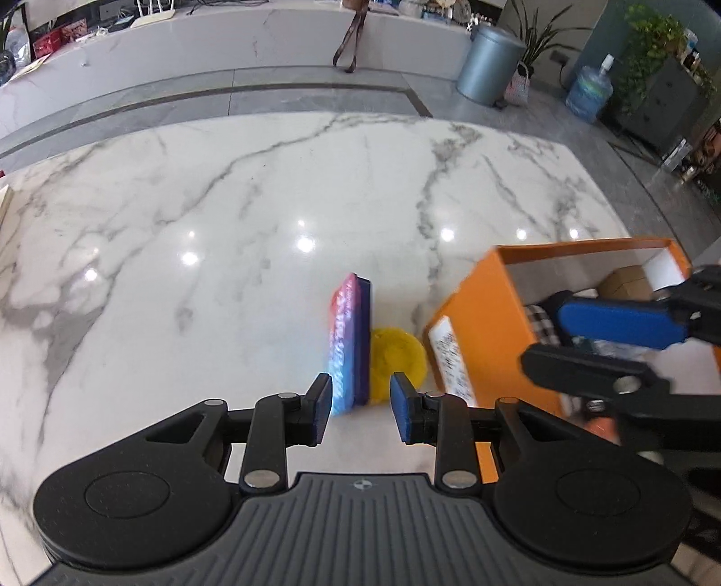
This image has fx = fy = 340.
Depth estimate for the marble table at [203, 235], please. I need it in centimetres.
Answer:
Approx. 25.9 centimetres.
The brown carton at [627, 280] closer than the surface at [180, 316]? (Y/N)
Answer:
N.
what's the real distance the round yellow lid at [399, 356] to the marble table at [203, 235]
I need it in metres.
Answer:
Approx. 0.188 metres.
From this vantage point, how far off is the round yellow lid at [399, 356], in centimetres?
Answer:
Approx. 22.1 centimetres.
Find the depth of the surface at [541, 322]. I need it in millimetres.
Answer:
Approx. 255 millimetres.
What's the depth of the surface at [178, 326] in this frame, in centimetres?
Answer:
Approx. 21.9 centimetres.
